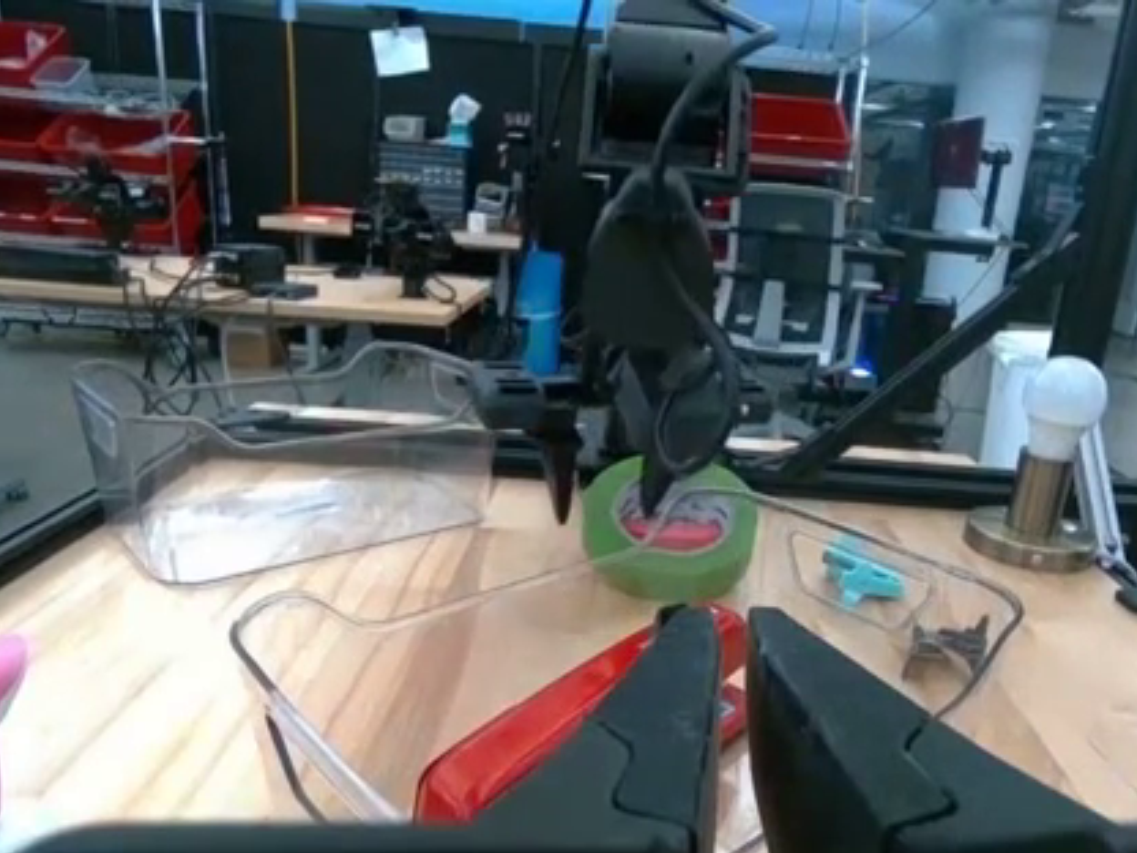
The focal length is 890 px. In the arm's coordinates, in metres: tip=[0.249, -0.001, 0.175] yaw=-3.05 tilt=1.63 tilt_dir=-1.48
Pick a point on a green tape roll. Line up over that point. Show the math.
Green tape roll: at (687, 570)
Spot straight below the gripper: below the picture
Offset right in the picture ≈ 0.022 m
Offset up in the picture ≈ 0.408 m
Picture right, in the arm's axes = (cos(yaw), sin(yaw)) = (cos(-3.05), sin(-3.05)) = (-0.996, -0.091)
Picture up, in the arm's axes = (-sin(yaw), cos(yaw)) = (0.091, -0.996)
Move = offset right × picture right + offset up × picture up = 0.022 × (-0.996, -0.091) + 0.408 × (0.091, -0.996) = (0.015, -0.408) m
Goal = tip + move = (0.249, -0.001) + (0.015, -0.408) = (0.264, -0.409) m
Length of the move = √(0.015² + (-0.408)²) = 0.408 m
Already lined up (within 0.02 m)? 0.408 ≥ 0.02, so no
